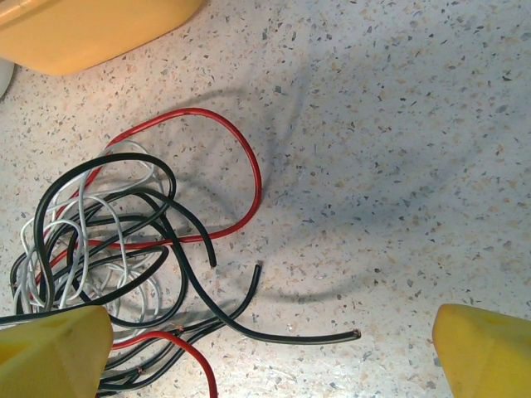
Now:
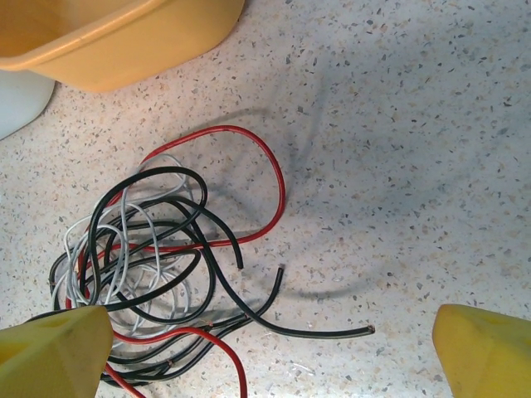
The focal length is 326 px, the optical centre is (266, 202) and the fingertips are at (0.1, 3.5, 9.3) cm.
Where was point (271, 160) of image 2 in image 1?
[245, 148]
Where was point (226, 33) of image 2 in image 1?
[198, 6]
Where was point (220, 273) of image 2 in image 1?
[191, 272]
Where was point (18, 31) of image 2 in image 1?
out of view
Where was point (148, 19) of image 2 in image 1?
out of view
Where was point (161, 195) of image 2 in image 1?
[128, 186]
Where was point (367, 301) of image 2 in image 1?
[352, 300]
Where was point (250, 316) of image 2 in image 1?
[223, 320]
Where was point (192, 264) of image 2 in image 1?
[157, 262]
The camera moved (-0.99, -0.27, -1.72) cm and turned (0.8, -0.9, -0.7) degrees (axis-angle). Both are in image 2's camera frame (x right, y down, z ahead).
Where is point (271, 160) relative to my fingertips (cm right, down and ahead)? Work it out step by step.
Same point in image 1: (245, 148)
Lens distortion: small
With the camera's turn undone = (245, 148) rotated by (-0.8, 0.9, 0.7) degrees = (251, 152)
Parallax in x = 251 - 271 = -20 px
Pixels from centre = 251 - 266 = -15 px
Depth = (focal length * move right - pixels from centre * move ahead) / parallax = (326 * (-0.99) - (-15) * (-1.72)) / (-20) = (-322.74 - 25.8) / (-20) = -348.54 / (-20) = 17.4 cm
Right of the camera = (x - centre x) * depth / focal length = (271 - 266) * 17.4 / 326 = 0.3 cm
Down from the camera = (y - centre y) * depth / focal length = (160 - 202) * 17.4 / 326 = -2.2 cm
From the fingertips = (right, down, depth) - fingertips = (0.3, -2.2, 17.4) - (0.1, 3.5, 9.3) = (0.2, -5.7, 8.1) cm
Would closing now pinch that exact spot? no
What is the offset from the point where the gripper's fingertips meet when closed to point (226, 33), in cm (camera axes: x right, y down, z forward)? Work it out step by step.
Same point in image 1: (198, 6)
Lens distortion: small
With the camera's turn undone = (198, 6) rotated by (-0.8, 0.9, 0.7) degrees = (206, 12)
Parallax in y = 12 - 33 = -21 px
Pixels from centre = 12 - 202 = -190 px
Depth = (focal length * move down - pixels from centre * move ahead) / parallax = (326 * (-0.27) - (-190) * (-1.72)) / (-21) = (-88.02 - 326.8) / (-21) = -414.82 / (-21) = 19.8 cm
Right of the camera = (x - centre x) * depth / focal length = (226 - 266) * 19.8 / 326 = -2.4 cm
Down from the camera = (y - centre y) * depth / focal length = (33 - 202) * 19.8 / 326 = -10.3 cm
From the fingertips = (right, down, depth) - fingertips = (-2.4, -10.3, 19.8) - (0.1, 3.5, 9.3) = (-2.5, -13.8, 10.5) cm
Would closing now pinch that exact spot? no
